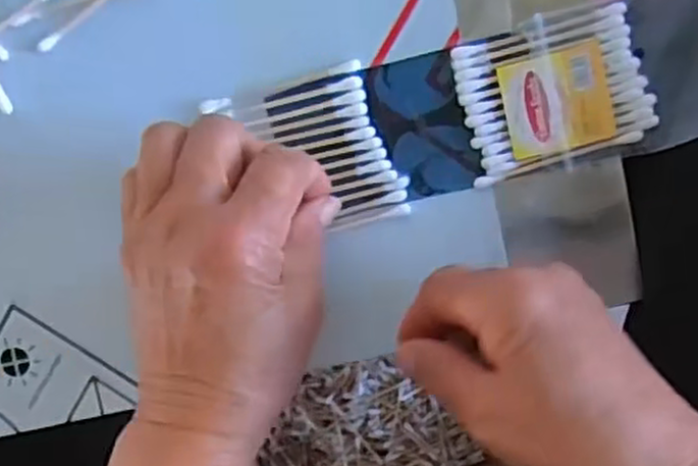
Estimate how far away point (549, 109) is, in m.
0.314
